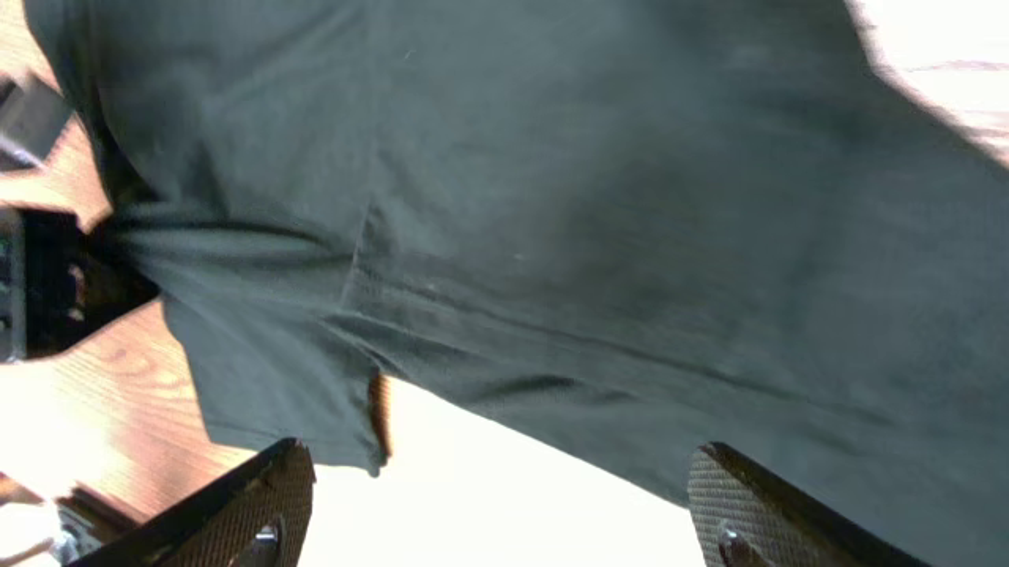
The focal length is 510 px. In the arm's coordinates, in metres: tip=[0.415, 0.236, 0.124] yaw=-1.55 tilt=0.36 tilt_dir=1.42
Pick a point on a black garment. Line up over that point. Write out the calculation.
Black garment: at (601, 211)
Going straight down, the gripper lands at: (614, 257)
Error right in the image ≈ -0.007 m
Error up in the image ≈ 0.018 m
Image right, in the arm's axes = (cos(yaw), sin(yaw)) = (cos(-1.55), sin(-1.55)) = (0.021, -1.000)
Image up, in the arm's axes = (-sin(yaw), cos(yaw)) = (1.000, 0.021)
Move = error right × image right + error up × image up = -0.007 × (0.021, -1.000) + 0.018 × (1.000, 0.021) = (0.018, 0.007) m
Goal = tip + move = (0.415, 0.236) + (0.018, 0.007) = (0.433, 0.243) m
Distance to move = √(0.018² + 0.007²) = 0.019 m
Lined up to begin with (within 0.02 m)? 0.019 < 0.02, so yes
